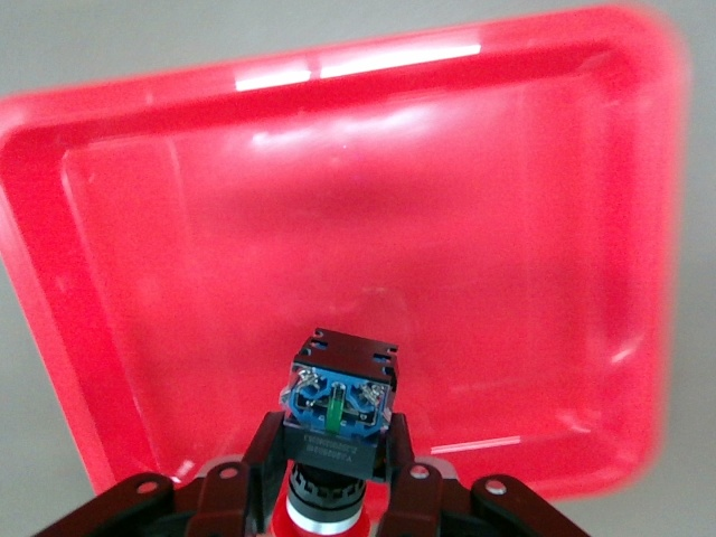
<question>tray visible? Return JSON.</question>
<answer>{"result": true}</answer>
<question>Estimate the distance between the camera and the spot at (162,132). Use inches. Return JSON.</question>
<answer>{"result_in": 9.0}</answer>
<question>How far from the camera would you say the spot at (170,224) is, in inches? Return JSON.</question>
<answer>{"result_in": 9.6}</answer>
